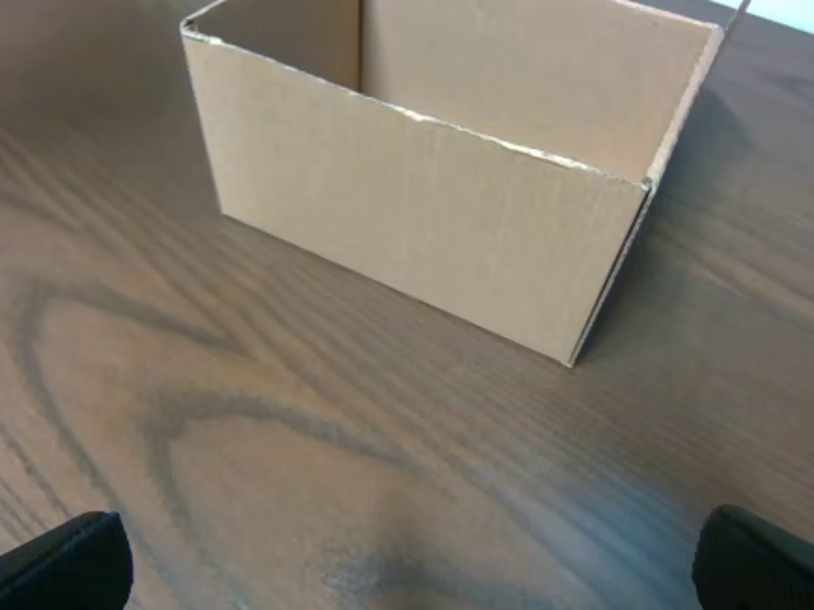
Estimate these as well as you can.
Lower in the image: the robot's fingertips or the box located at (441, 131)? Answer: the robot's fingertips
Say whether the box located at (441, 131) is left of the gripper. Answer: no
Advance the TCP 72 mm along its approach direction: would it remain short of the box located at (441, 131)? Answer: yes
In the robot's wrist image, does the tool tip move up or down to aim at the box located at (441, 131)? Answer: up
